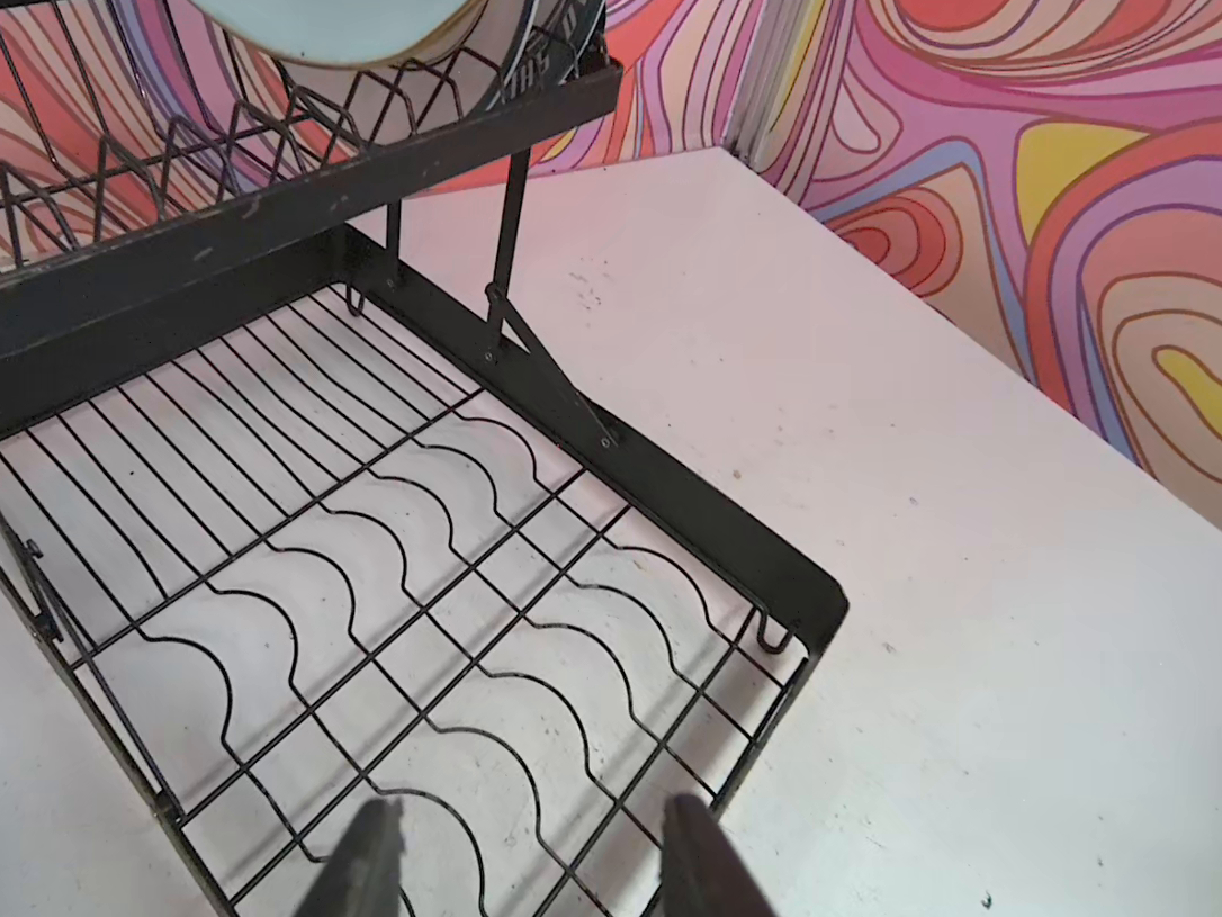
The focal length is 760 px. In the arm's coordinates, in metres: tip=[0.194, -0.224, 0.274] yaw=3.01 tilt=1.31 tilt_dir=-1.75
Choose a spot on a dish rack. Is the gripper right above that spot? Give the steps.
Dish rack: at (356, 569)
Spot straight below the gripper: below the picture
Gap right in the picture ≈ -0.050 m
Gap up in the picture ≈ 0.217 m
Picture right, in the arm's axes = (cos(yaw), sin(yaw)) = (cos(3.01), sin(3.01)) = (-0.991, 0.131)
Picture up, in the arm's axes = (-sin(yaw), cos(yaw)) = (-0.131, -0.991)
Move = gap right × picture right + gap up × picture up = -0.050 × (-0.991, 0.131) + 0.217 × (-0.131, -0.991) = (0.021, -0.222) m
New position = tip + move = (0.194, -0.224) + (0.021, -0.222) = (0.215, -0.446) m
Distance to move = √(0.021² + (-0.222)²) = 0.223 m
Lined up (within 0.02 m)? 0.223 ≥ 0.02, so no
